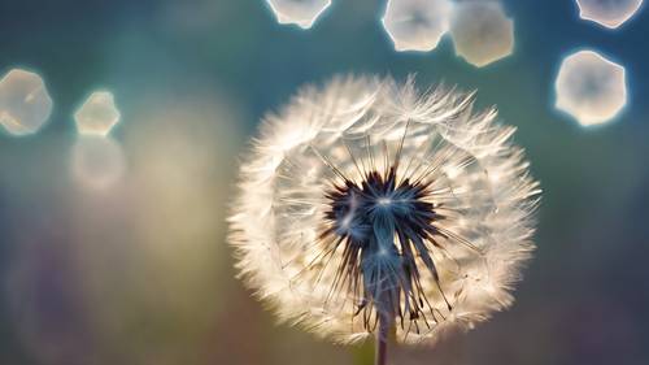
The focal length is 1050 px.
* **distance the dandelion seed at x=383, y=213 to the dark seed core at x=386, y=246:** 0.5 centimeters
* **the dandelion seed z distance from camera:** 15.3 centimeters
* **true width of the dark seed core:** 1.7 centimeters
